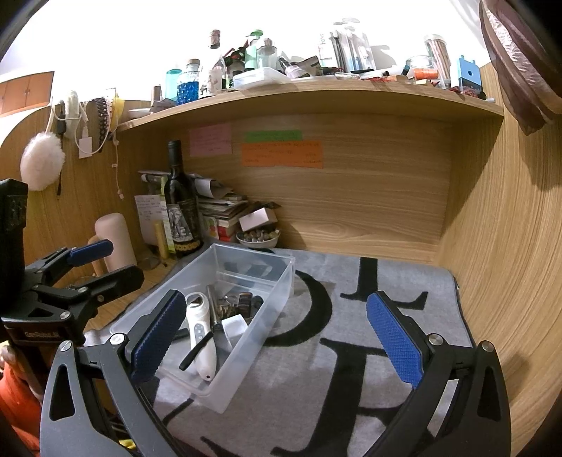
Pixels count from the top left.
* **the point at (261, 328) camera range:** 26.3 cm.
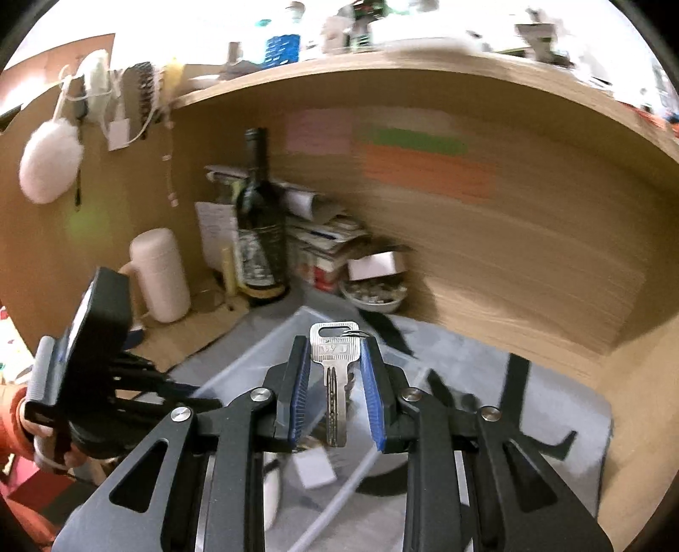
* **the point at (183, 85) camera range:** 28.0 cm.
